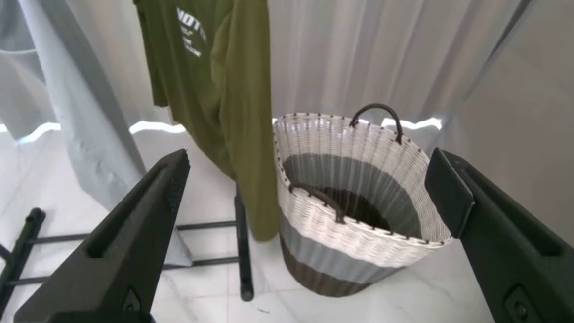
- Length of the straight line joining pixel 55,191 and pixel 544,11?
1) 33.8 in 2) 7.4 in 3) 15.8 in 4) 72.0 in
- 4
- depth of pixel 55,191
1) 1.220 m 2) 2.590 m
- 1
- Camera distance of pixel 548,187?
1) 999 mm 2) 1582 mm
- 1
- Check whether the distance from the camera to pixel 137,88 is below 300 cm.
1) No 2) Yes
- 2
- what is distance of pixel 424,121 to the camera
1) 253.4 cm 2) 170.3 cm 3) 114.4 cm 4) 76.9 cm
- 2
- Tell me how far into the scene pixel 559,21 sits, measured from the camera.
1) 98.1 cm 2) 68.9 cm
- 1
